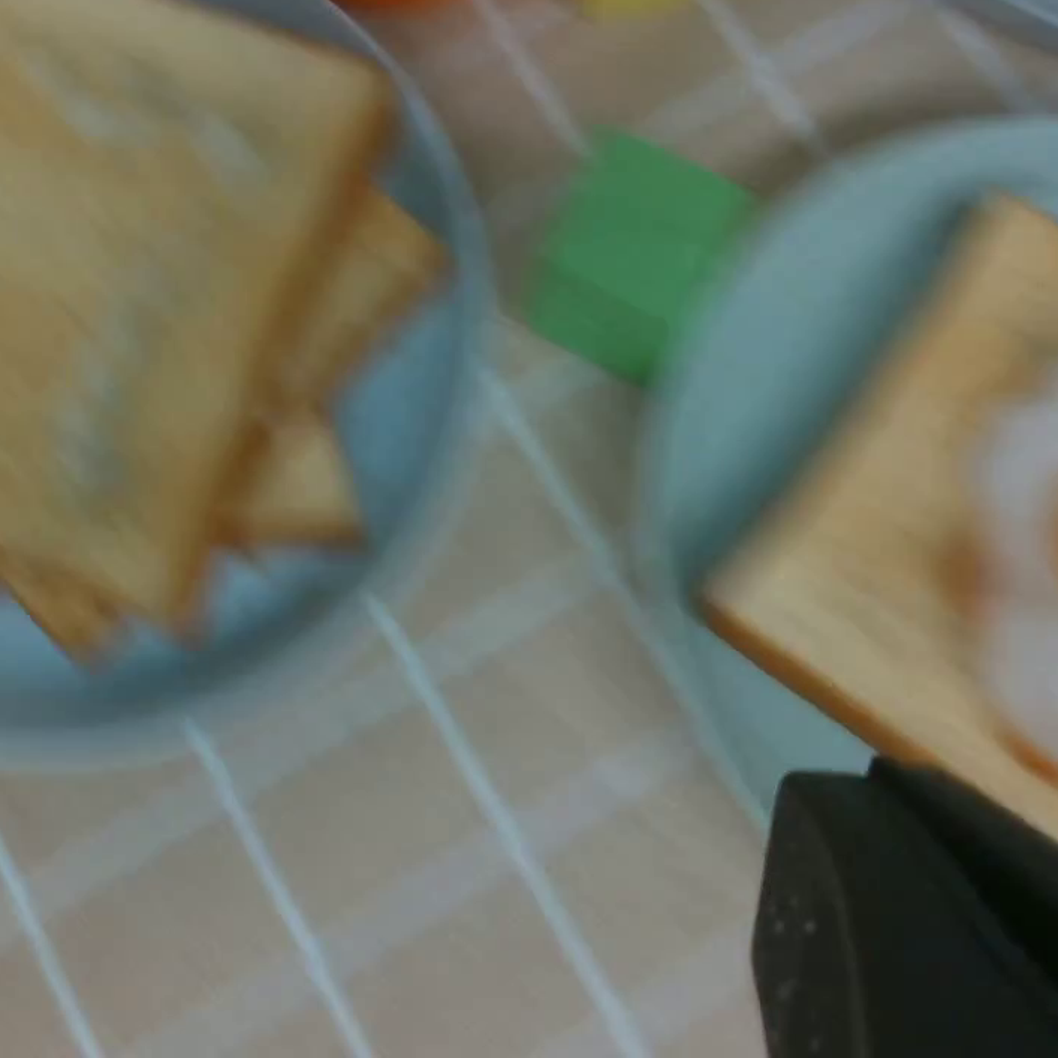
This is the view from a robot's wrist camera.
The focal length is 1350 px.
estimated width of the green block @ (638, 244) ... 3.6cm
